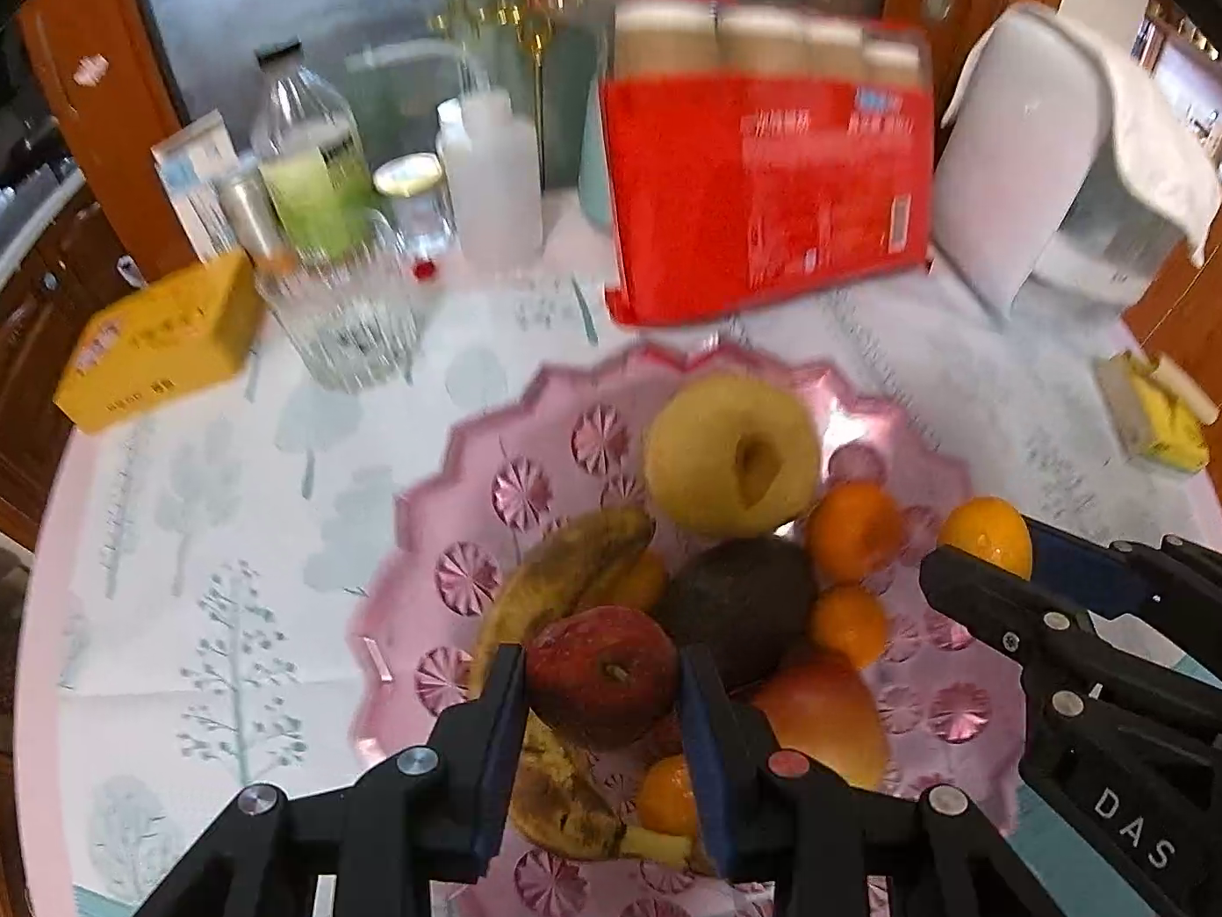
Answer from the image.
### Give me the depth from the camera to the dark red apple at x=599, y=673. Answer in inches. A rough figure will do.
4

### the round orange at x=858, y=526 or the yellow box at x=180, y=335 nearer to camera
round orange

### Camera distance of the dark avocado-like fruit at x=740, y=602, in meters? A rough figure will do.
0.20

